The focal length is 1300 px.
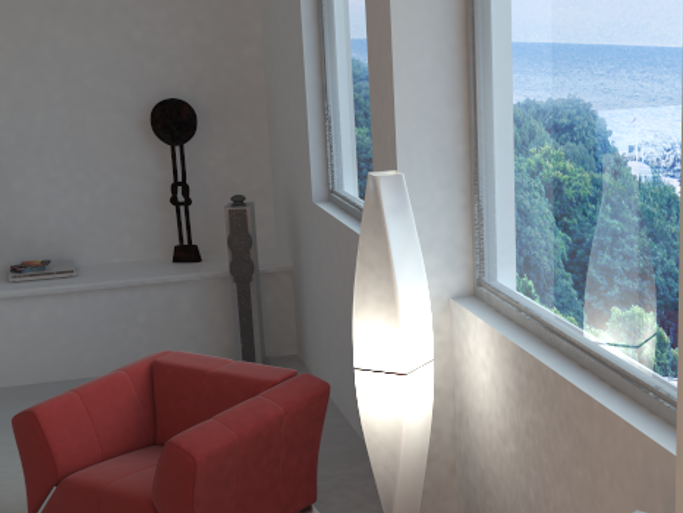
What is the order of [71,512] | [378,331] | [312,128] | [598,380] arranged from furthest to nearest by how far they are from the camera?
[312,128] → [71,512] → [378,331] → [598,380]

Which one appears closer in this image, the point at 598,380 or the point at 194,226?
the point at 598,380

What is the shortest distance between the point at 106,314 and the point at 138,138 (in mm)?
1291

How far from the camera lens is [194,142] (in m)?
9.28

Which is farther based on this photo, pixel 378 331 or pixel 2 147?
pixel 2 147

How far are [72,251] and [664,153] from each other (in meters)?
6.28

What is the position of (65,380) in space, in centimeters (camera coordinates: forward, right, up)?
(876, -185, -83)

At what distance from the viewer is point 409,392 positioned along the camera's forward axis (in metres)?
4.82

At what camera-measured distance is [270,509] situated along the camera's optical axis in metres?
5.75

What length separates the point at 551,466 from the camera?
4315 millimetres

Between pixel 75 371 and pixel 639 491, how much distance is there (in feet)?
18.9

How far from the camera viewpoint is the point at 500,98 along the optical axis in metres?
4.89

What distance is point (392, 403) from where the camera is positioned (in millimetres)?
4840

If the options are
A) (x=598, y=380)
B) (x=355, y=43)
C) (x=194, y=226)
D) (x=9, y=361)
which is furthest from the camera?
(x=194, y=226)

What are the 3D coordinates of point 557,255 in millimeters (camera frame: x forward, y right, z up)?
(4454, 744, 2)

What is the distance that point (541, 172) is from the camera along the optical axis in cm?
454

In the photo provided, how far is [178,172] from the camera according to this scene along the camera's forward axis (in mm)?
9294

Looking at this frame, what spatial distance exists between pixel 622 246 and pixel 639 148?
1.09 feet

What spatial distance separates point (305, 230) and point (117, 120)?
172 centimetres

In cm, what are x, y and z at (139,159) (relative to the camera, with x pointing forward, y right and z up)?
(921, -140, 67)

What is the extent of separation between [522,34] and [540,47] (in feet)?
0.57

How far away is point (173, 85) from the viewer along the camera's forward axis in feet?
30.1

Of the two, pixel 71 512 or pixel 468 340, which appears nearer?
pixel 468 340
